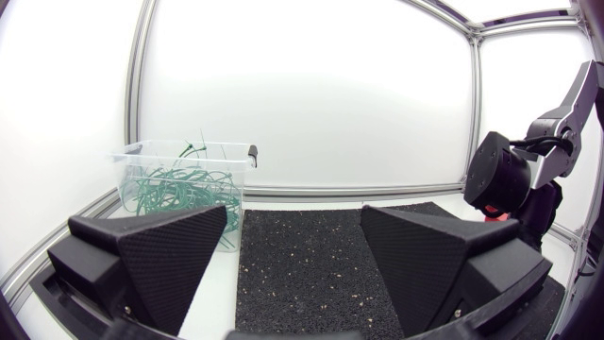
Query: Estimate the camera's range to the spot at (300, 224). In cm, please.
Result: It's about 46.1cm away.
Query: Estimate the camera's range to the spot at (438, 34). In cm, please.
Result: It's about 63.3cm away.
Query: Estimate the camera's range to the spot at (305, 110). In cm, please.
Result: It's about 61.9cm away.
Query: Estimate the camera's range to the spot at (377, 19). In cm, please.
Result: It's about 59.1cm away.
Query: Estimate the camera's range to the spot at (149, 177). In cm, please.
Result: It's about 29.1cm away.
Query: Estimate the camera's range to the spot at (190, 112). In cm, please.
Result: It's about 56.7cm away.
